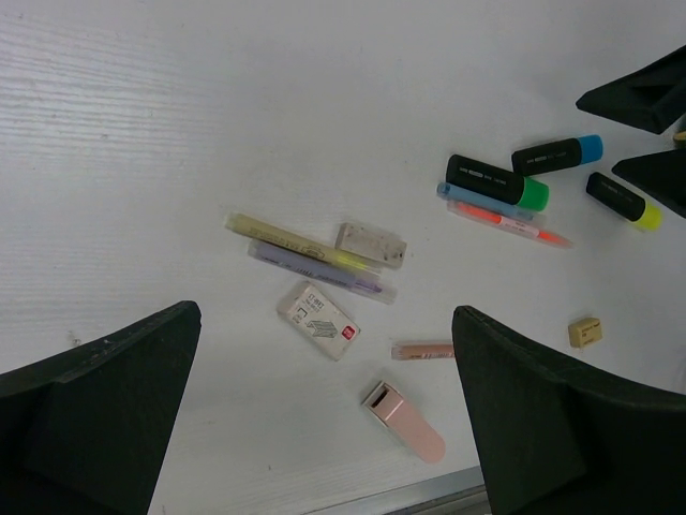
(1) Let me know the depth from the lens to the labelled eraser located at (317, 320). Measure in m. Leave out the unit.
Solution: 0.293
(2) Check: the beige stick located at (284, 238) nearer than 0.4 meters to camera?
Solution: yep
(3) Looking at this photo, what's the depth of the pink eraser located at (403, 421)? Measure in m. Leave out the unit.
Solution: 0.307
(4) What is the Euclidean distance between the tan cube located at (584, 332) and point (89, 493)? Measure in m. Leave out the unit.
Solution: 0.441
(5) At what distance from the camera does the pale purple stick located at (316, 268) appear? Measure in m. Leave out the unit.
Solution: 0.299
